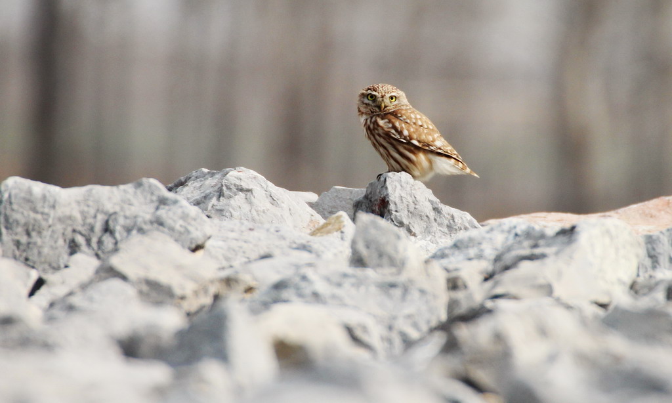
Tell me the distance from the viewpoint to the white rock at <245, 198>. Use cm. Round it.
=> Estimated at 143 centimeters.
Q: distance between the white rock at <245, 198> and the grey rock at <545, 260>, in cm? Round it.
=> The distance is about 47 centimeters.
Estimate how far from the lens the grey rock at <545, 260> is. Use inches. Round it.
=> About 47 inches.
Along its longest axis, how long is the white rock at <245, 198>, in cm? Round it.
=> Maybe 24 centimeters.
